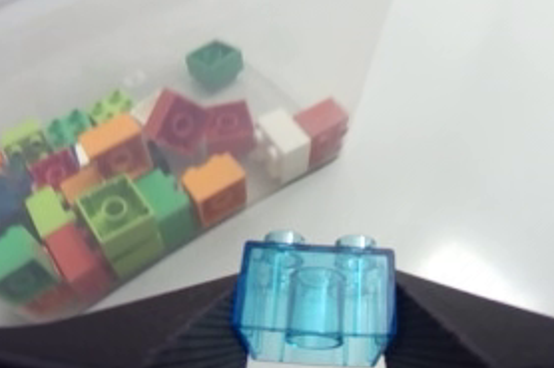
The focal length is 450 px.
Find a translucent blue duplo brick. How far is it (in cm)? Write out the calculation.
Location: (313, 315)
Edges: (236, 294), (393, 303)
Apparent span = √((393 − 236)² + (303 − 294)²) = 157 px
Real span ≈ 3.0 cm
Distance = focal length × real span / apparent span = 450 × 3.0 / 157 = 8.6 cm
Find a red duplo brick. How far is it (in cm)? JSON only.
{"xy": [325, 122], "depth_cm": 25.7}
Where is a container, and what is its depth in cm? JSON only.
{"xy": [82, 78], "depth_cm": 12.0}
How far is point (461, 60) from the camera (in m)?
0.39
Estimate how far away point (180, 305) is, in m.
0.07
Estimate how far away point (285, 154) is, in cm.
25.2
